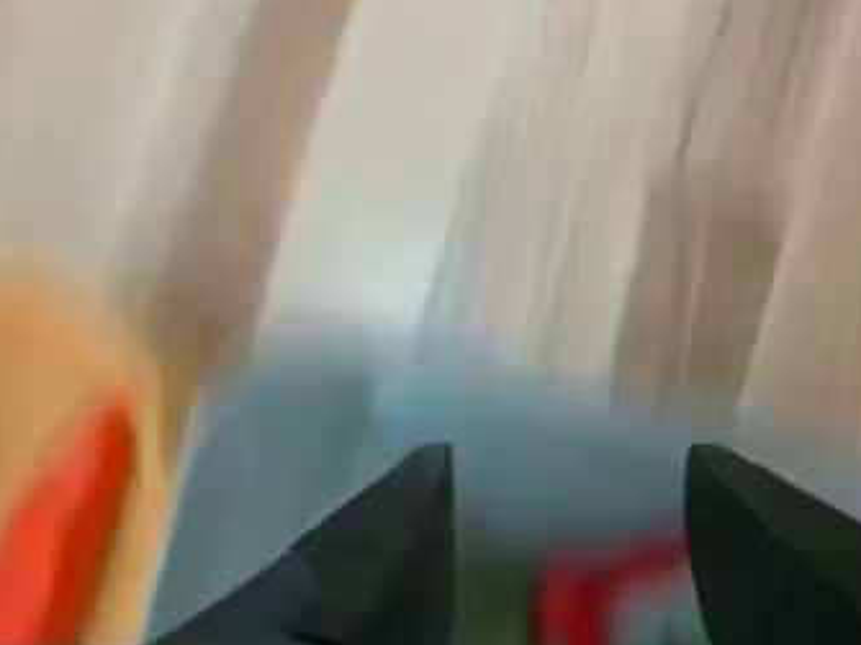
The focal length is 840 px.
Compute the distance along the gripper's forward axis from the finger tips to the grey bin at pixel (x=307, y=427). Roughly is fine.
4 inches
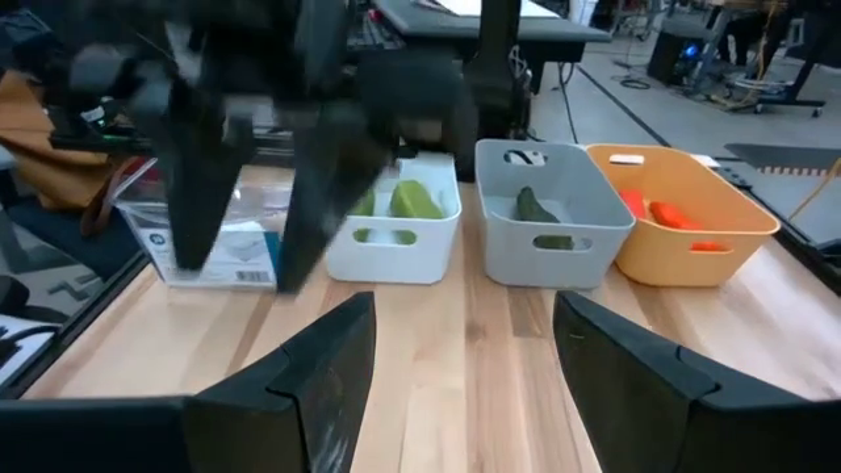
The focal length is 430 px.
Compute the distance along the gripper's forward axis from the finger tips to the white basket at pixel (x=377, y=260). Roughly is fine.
11 inches
